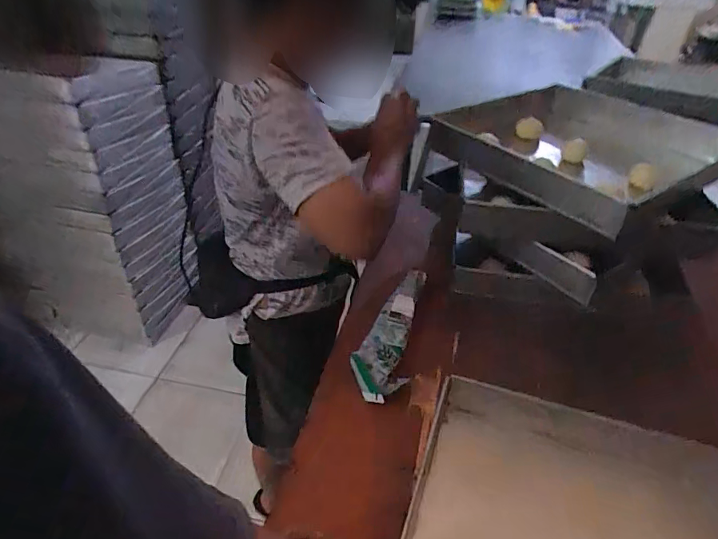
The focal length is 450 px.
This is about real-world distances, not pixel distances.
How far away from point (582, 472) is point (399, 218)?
2.009 feet

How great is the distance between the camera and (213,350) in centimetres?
174.8

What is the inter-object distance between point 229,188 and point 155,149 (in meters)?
1.05

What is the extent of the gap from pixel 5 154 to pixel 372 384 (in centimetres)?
138.9

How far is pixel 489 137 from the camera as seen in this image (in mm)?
836

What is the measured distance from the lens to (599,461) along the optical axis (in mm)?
606

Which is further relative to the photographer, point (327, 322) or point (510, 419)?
point (327, 322)

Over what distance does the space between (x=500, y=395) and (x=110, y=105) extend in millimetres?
1339

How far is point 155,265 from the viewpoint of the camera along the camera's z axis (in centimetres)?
164.8

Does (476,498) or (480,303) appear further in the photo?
(480,303)

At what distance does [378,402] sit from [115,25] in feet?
5.33

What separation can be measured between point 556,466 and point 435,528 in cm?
20.3

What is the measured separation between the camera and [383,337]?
0.74m

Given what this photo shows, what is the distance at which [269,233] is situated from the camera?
2.483 feet

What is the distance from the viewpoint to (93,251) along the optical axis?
5.115ft

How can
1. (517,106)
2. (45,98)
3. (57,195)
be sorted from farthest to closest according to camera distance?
1. (57,195)
2. (45,98)
3. (517,106)

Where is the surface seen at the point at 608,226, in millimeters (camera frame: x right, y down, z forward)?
(367, -63, 668)

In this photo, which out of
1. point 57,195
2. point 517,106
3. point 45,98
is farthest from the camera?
point 57,195

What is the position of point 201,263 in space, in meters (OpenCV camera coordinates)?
(-0.627, -0.024, 1.800)

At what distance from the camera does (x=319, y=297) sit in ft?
2.82

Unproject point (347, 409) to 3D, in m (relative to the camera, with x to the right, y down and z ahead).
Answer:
(-0.017, 0.206, 0.668)

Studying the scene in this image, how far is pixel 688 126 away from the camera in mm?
929

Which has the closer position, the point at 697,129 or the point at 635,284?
the point at 635,284
